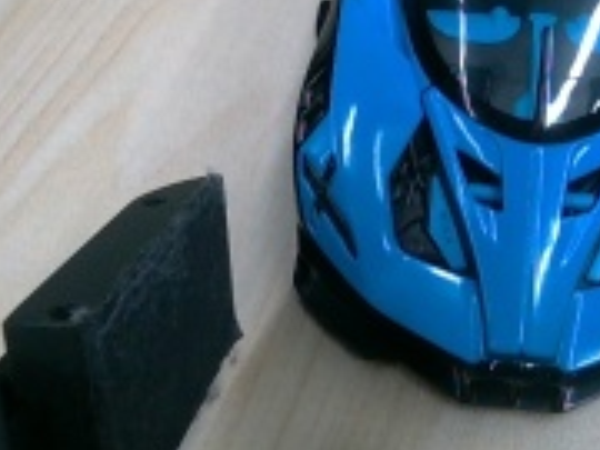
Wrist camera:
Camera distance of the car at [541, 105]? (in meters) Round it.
The car at [541, 105] sits about 0.10 m away.

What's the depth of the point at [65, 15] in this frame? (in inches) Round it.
6 in, roughly.

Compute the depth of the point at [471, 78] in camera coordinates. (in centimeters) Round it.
Somewhere near 10 cm.

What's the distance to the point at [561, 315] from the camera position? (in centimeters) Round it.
9 cm or so.

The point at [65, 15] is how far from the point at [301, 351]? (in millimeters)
81 mm

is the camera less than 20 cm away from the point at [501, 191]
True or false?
true

